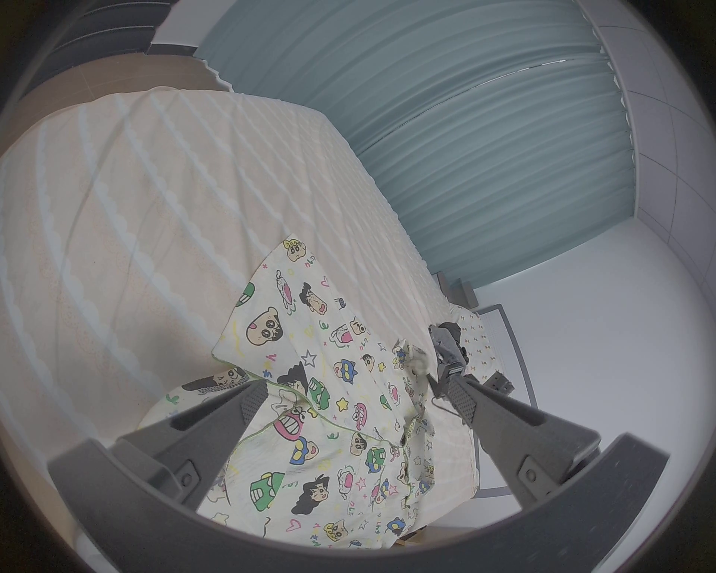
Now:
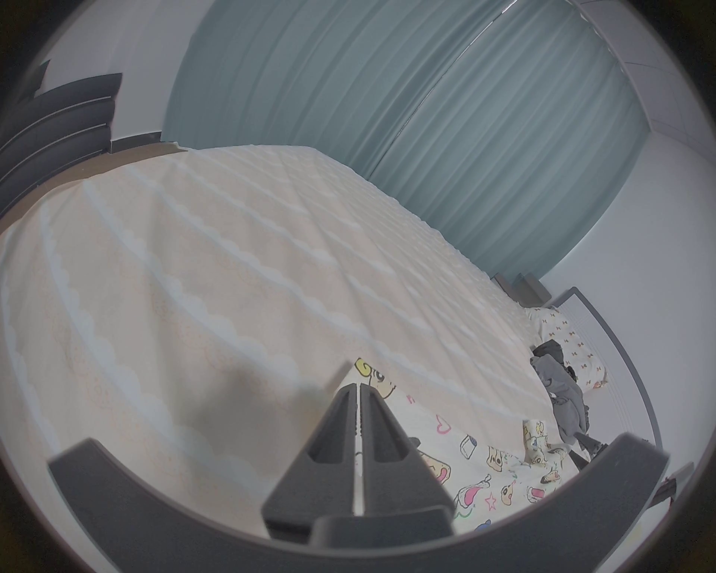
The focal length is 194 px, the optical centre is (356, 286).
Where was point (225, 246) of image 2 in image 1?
[262, 165]
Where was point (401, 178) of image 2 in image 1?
[385, 164]
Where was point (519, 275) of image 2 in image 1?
[458, 280]
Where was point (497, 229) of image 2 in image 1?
[450, 234]
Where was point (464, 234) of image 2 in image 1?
[421, 227]
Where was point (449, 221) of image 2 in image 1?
[412, 212]
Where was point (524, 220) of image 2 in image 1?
[476, 235]
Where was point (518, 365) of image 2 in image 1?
[412, 314]
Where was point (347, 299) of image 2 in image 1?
[310, 211]
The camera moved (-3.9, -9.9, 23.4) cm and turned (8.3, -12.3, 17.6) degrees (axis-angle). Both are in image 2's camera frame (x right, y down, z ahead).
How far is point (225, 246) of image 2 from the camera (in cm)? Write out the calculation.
In image 1: (262, 165)
Lens distortion: too large to triangulate
Depth ≈ 17.6 cm
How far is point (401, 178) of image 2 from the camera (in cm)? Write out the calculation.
In image 1: (385, 164)
Lens distortion: too large to triangulate
Depth ≈ 104.4 cm
